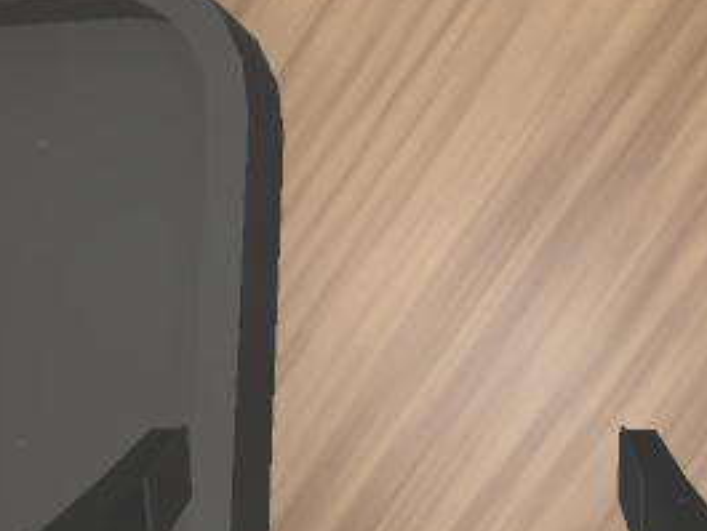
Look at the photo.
### please estimate depth for the point at (121,214)
About 0.187 meters.

### please estimate depth for the point at (289,353)
About 0.175 meters.

### please estimate depth for the point at (332,326)
About 0.173 meters.

### please estimate depth for the point at (481,457)
About 0.161 meters.

### The point at (481,457) and the point at (121,214): distance?
About 0.087 meters.

